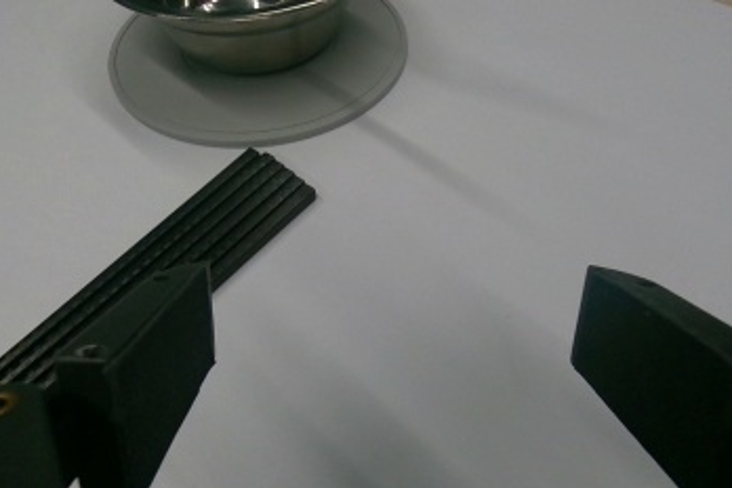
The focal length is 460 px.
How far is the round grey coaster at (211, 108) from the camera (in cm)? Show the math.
Actual size ≈ 14.6 cm
Edges: (115, 86), (402, 66)
Apparent size = √((402 − 115)² + (86 − 66)²) = 288 px
Distance from the camera = focal length × actual size ÷ apparent size = 460 × 14.6 ÷ 288 = 23.3 cm
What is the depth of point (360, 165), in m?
0.203
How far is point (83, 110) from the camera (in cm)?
22.5
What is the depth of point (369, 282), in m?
0.170
